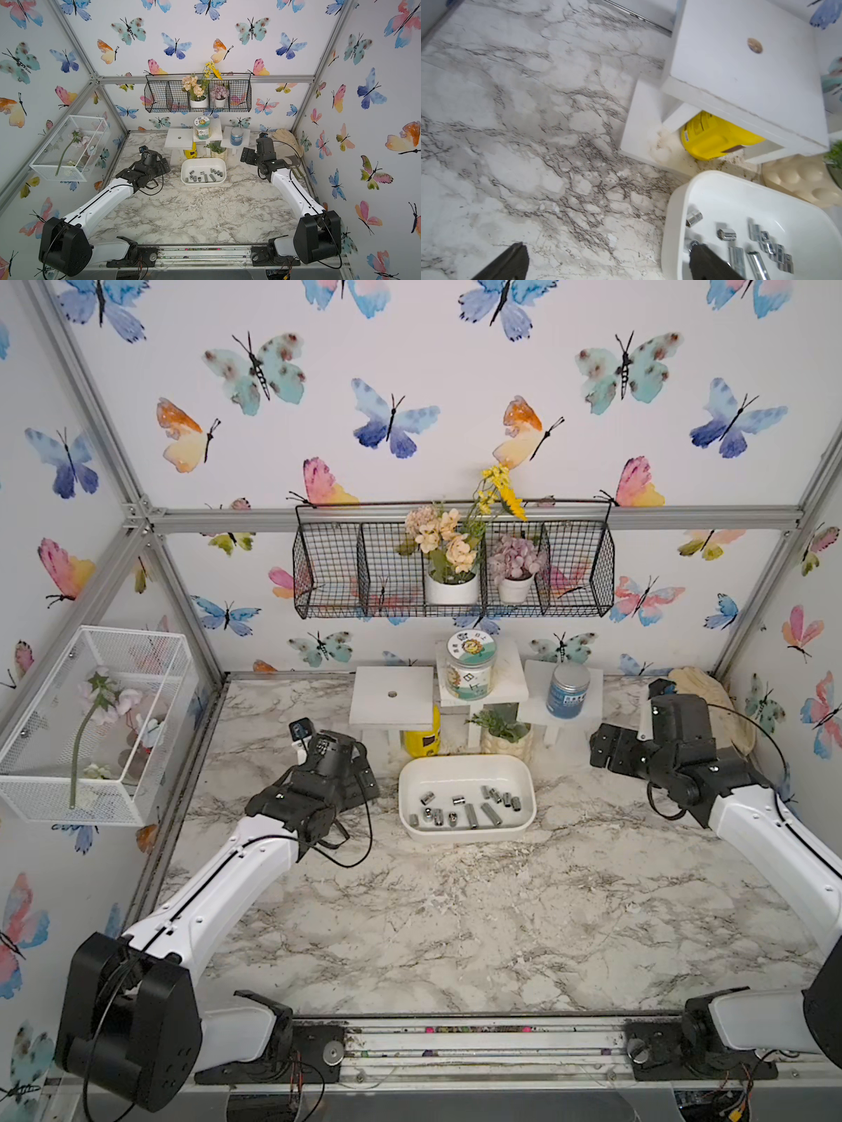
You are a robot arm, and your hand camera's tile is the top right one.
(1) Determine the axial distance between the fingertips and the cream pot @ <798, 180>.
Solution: 14.7cm
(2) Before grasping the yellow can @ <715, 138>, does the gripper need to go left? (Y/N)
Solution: N
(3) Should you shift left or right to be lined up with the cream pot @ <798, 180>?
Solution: right
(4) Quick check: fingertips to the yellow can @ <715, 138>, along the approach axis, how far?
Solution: 14.8cm
